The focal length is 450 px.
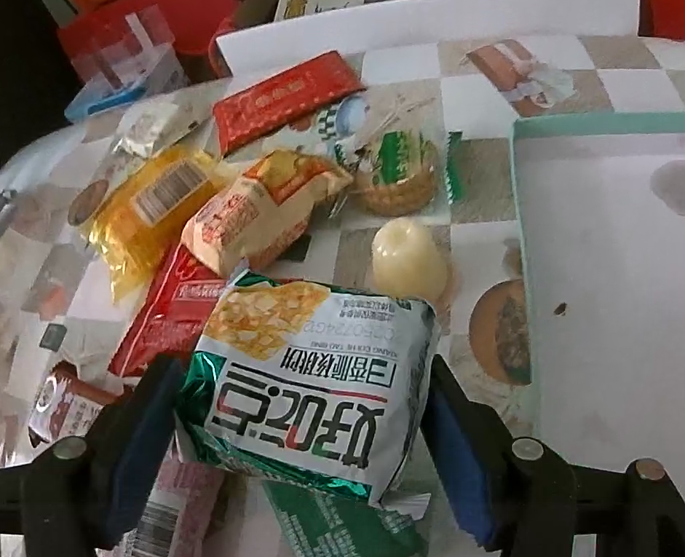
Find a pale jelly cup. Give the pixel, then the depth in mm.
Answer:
(409,256), 188 mm

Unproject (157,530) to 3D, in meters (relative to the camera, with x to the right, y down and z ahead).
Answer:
(-0.067, 0.099, 0.142)

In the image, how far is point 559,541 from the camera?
2.20 inches

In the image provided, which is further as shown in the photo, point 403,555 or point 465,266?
point 465,266

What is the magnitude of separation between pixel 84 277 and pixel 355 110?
0.745 feet

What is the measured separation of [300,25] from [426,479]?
366mm

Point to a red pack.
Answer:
(169, 318)

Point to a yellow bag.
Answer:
[151, 216]

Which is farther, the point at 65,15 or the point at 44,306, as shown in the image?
the point at 65,15

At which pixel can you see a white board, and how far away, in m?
(431, 20), 0.330 m

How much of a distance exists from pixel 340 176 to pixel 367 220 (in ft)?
0.099

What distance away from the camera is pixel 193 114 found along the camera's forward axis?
0.334m

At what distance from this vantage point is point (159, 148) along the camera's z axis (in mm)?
318

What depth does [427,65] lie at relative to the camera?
0.306 m

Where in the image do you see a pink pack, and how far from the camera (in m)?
(161, 536), 0.141 m

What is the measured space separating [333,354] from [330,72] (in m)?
0.277

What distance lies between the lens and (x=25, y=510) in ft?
0.170

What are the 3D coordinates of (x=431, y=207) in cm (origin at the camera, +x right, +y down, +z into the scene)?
(4.9, -3.8, 24.2)

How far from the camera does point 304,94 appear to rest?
0.311 meters

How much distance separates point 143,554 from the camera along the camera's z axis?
13.6 cm

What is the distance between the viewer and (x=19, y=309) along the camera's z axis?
0.278 metres

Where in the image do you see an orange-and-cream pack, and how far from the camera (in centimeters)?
[263, 209], 22.5 centimeters
